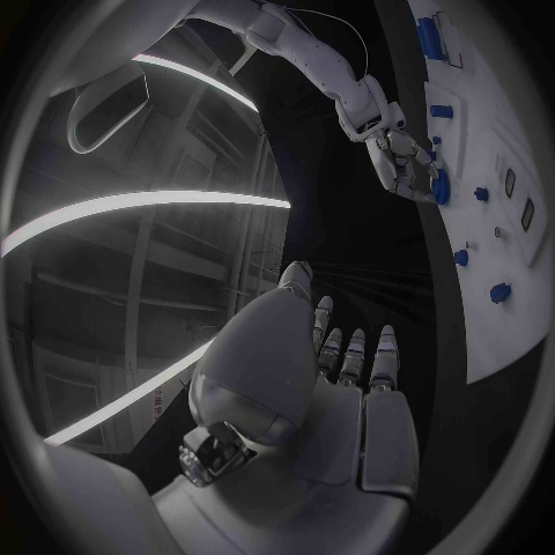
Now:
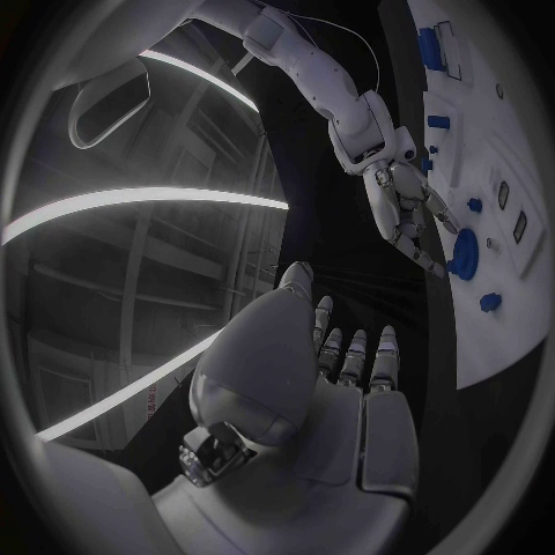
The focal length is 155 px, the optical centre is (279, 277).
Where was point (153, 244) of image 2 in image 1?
[156, 248]
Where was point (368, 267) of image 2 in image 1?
[371, 263]
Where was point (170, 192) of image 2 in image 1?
[172, 195]
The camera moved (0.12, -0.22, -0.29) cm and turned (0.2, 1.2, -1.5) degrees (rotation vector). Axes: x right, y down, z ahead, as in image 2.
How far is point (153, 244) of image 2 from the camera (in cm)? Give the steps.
In image 1: (156, 248)
Lens distortion: too large to triangulate
Depth by eye ≈ 162.6 cm
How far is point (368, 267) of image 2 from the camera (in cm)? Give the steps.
In image 1: (371, 263)
Lens distortion: too large to triangulate
Depth by eye ≈ 103.0 cm
